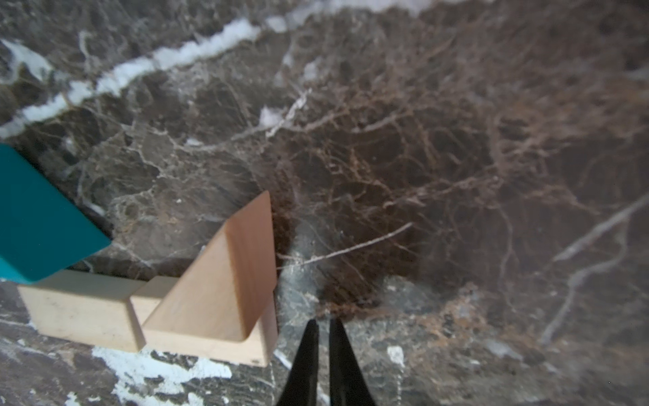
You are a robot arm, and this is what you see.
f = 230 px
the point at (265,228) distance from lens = 85 mm.
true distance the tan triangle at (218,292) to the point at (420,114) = 81 mm.
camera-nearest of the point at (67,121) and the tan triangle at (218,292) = The tan triangle at (218,292).
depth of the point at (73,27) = 81 mm.
